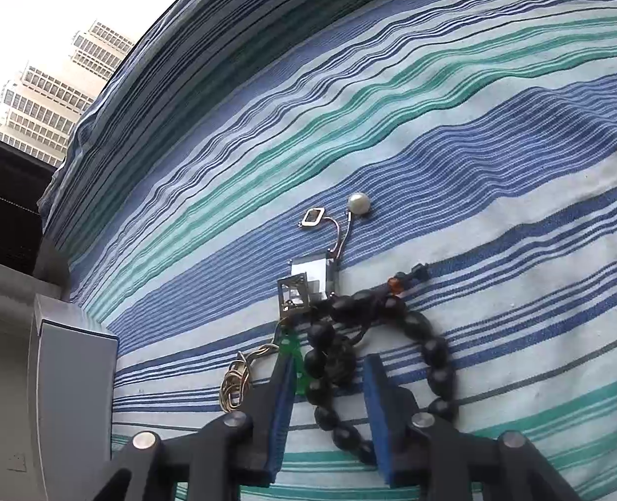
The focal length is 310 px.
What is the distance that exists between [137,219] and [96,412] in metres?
0.245

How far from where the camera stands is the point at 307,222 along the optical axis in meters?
0.170

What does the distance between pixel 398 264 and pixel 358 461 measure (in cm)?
9.1

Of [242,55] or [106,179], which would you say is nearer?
[242,55]

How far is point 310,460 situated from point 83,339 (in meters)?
0.277

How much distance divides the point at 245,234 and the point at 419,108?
0.135 meters

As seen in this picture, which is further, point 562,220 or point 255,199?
point 255,199

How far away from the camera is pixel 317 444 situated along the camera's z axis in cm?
12.3

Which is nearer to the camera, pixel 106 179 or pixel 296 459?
pixel 296 459

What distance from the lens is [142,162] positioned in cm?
38.8

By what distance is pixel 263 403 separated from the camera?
0.086 meters

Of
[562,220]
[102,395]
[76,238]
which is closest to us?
[562,220]

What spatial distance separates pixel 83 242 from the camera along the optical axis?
20.33 inches

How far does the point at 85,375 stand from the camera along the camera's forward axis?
24.6 centimetres

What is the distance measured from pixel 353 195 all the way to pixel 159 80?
1.043 feet

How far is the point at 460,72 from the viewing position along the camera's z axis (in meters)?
0.142

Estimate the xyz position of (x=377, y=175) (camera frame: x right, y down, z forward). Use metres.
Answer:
(0.035, -0.040, 0.154)

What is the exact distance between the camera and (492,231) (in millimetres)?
109

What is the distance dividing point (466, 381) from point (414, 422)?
0.135 ft

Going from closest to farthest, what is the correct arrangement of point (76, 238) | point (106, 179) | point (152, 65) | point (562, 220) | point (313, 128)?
point (562, 220)
point (313, 128)
point (152, 65)
point (106, 179)
point (76, 238)

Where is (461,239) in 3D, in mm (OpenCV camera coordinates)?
(64, -6, 118)

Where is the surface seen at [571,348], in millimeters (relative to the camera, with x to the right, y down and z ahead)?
(96, 33, 76)

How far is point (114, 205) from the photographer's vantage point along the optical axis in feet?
1.465
